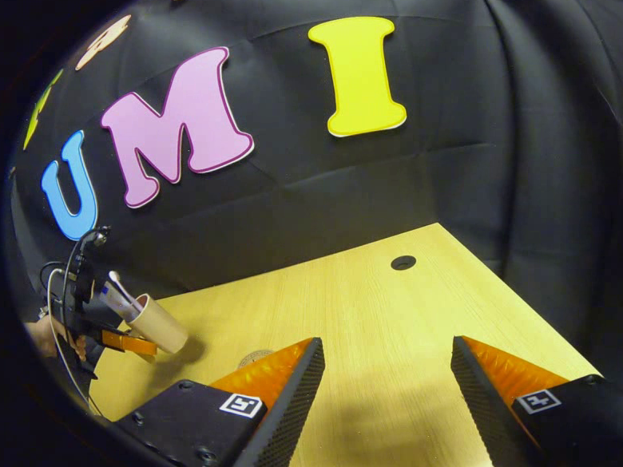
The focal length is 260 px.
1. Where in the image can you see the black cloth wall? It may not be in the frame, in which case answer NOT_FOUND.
(581, 136)
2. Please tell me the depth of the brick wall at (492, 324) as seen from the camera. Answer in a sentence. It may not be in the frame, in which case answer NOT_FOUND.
NOT_FOUND
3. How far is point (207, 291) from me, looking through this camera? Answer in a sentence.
Point (207, 291) has a depth from the camera of 67.0 cm.
